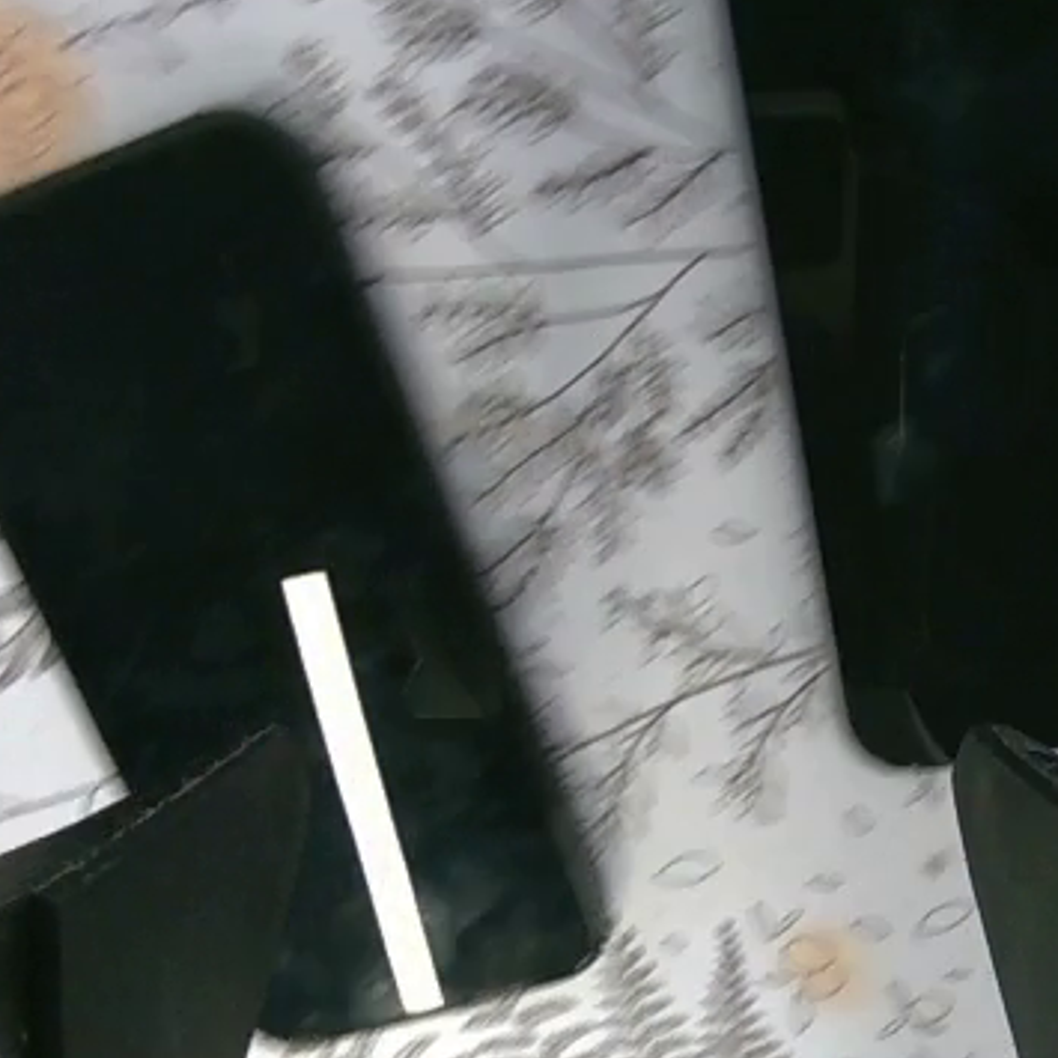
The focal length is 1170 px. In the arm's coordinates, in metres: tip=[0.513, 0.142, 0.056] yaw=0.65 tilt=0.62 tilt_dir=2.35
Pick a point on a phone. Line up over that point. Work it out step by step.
Phone: pixel (141, 332)
Going straight down, the gripper lands at: (648, 663)
Offset right in the image ≈ -0.075 m
Offset up in the image ≈ 0.053 m
Image right, in the arm's axes = (cos(yaw), sin(yaw)) = (cos(0.65), sin(0.65)) = (0.796, 0.605)
Image up, in the arm's axes = (-sin(yaw), cos(yaw)) = (-0.605, 0.796)
Move = offset right * image right + offset up * image up = -0.075 * (0.796, 0.605) + 0.053 * (-0.605, 0.796) = (-0.092, -0.003) m
New position = tip + move = (0.513, 0.142) + (-0.092, -0.003) = (0.421, 0.139) m
Distance to move = sqrt((-0.092)^2 + (-0.003)^2) = 0.092 m
Lined up to begin with (within 0.02 m)? 0.092 >= 0.02, so no
